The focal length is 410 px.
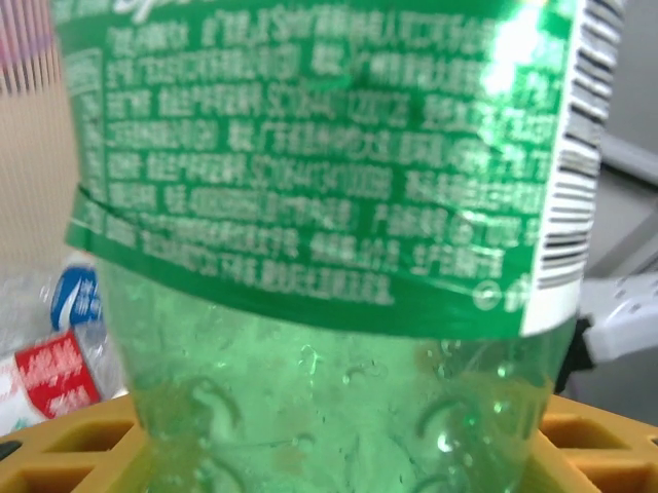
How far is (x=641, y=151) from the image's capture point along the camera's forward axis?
2.025ft

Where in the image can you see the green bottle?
(329, 257)

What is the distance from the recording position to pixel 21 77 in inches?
10.85

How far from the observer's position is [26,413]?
0.902ft

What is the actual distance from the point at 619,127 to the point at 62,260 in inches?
30.34

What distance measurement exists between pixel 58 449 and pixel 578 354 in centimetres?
41.6

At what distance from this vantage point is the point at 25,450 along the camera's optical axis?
6.3cm

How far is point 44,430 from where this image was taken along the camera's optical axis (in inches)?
2.70

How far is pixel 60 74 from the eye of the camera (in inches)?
11.91

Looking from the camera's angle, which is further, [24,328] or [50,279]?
[50,279]

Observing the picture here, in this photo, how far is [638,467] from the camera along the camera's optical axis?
0.057m

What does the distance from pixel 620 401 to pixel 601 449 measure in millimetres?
629

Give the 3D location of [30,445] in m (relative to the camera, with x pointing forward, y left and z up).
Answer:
(0.064, 0.047, -0.032)

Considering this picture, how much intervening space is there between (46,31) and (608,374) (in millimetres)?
734

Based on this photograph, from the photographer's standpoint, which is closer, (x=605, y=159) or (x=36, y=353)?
(x=36, y=353)

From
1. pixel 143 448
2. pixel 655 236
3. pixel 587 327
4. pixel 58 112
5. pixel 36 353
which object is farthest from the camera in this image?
pixel 655 236

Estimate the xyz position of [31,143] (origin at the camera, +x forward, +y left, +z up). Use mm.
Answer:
(312, 228, 81)

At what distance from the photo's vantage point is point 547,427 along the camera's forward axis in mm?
69
